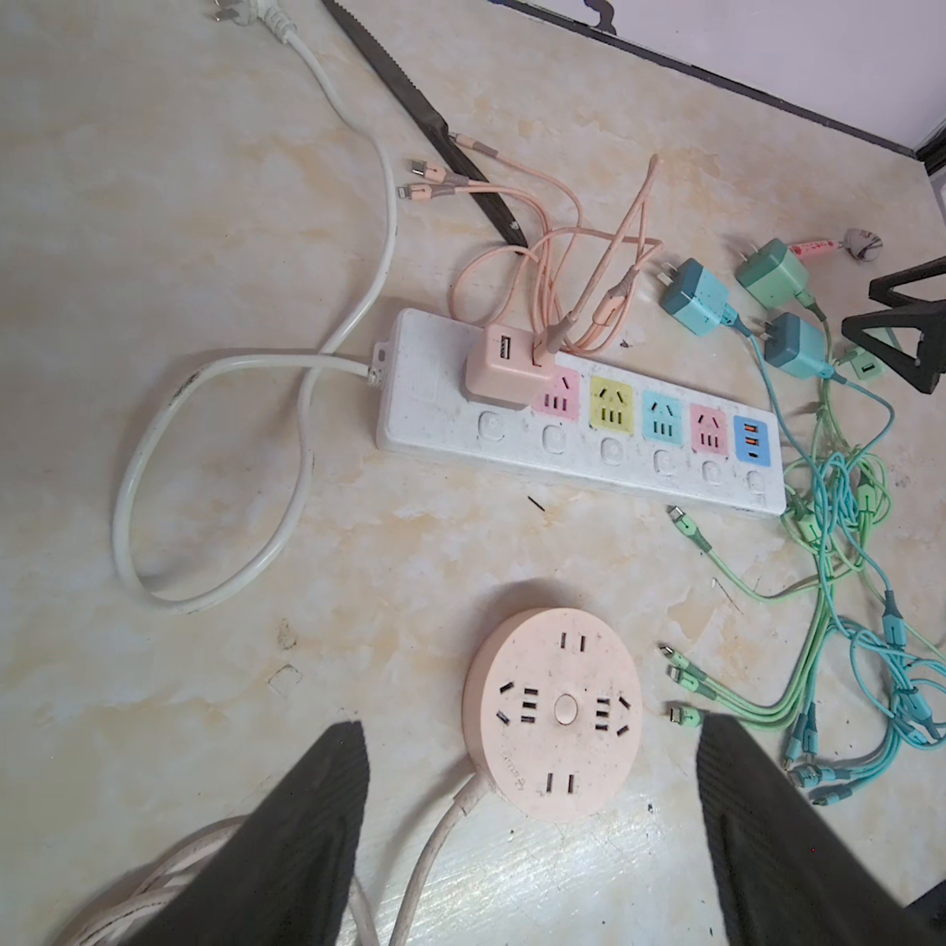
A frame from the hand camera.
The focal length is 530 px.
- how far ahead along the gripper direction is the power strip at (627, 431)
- around 10.2 inches
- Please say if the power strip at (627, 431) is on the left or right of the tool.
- right
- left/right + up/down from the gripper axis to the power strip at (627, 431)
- right by 2.7 inches, down by 2.3 inches
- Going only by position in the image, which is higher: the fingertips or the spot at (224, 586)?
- the spot at (224, 586)
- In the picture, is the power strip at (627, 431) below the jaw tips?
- no
